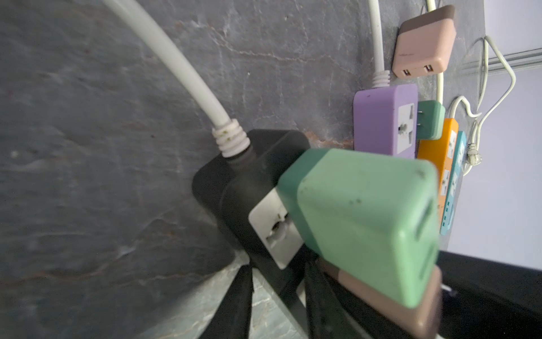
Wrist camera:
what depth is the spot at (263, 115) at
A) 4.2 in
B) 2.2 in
A
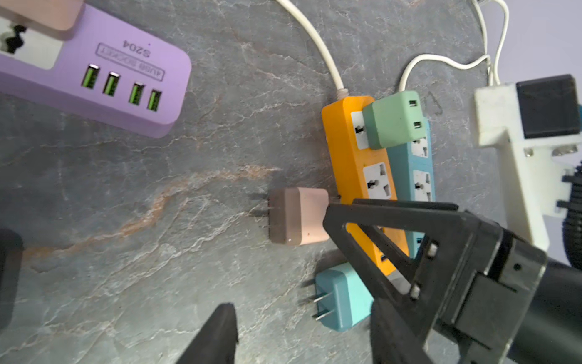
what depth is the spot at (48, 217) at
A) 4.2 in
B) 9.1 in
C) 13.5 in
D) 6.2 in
D
